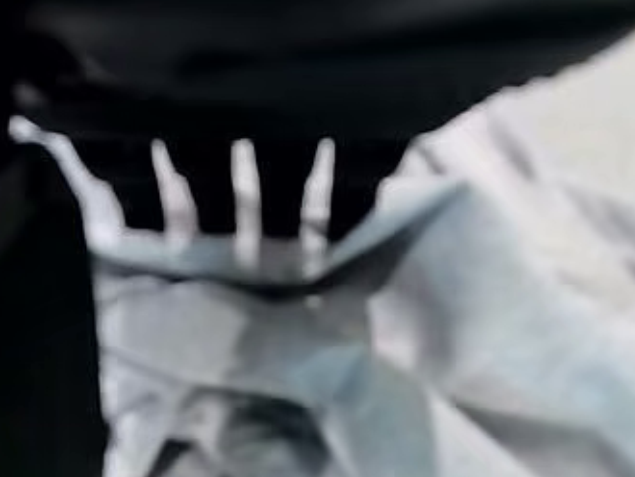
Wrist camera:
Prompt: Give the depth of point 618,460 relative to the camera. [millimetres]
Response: 131

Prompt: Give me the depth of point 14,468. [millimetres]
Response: 64

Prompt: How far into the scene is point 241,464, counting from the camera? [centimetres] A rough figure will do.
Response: 14

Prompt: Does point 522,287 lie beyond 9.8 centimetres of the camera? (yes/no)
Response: Yes

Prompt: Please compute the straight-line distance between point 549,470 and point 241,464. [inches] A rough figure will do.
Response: 3

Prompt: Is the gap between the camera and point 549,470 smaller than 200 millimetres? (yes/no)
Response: Yes

